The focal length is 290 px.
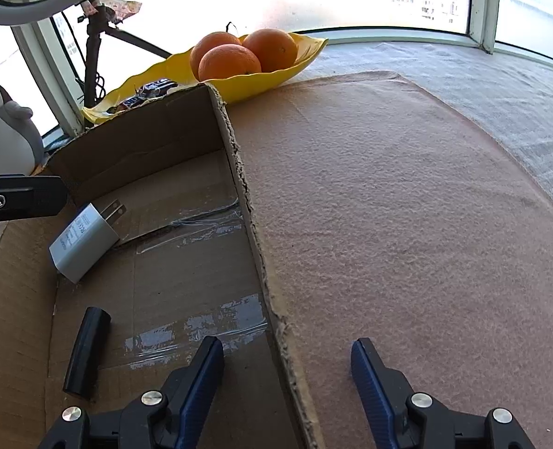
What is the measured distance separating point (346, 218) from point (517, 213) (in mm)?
129

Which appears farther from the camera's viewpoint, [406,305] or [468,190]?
[468,190]

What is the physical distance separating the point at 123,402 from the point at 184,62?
0.426m

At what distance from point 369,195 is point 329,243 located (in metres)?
0.047

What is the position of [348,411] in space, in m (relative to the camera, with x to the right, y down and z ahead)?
(0.030, 0.077, 0.098)

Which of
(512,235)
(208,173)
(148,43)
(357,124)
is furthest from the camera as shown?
(148,43)

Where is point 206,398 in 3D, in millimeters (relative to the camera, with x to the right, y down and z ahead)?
(-27, 63, 90)

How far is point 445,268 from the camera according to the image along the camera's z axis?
13.4 cm

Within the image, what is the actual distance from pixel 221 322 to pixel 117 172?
6.73 inches

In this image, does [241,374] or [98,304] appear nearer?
[241,374]

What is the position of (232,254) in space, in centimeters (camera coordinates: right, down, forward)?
(-2.4, 1.7, 15.8)

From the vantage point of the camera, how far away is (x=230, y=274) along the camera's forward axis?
14.9 centimetres

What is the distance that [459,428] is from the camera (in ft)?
0.176

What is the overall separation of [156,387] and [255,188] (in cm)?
13.7

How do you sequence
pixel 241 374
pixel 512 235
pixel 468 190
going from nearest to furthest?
pixel 241 374 < pixel 512 235 < pixel 468 190

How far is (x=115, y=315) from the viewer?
14.3 centimetres

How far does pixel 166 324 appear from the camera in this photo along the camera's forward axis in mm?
135

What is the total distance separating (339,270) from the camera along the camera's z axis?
0.472 ft

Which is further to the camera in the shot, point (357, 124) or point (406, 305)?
point (357, 124)

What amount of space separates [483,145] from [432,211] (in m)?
0.117

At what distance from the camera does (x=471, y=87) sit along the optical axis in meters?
0.299

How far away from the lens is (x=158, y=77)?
14.18 inches

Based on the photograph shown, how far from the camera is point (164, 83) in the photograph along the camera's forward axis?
0.326 meters
